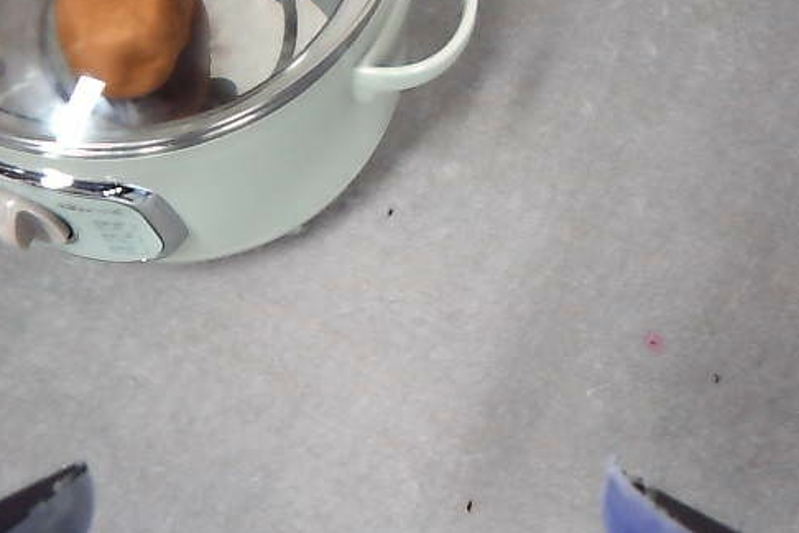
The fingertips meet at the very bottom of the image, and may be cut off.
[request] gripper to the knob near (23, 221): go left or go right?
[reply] Left.
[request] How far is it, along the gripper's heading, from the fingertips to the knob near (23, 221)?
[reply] 0.209 metres.
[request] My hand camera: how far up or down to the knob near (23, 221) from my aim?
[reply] Up 0.005 metres.
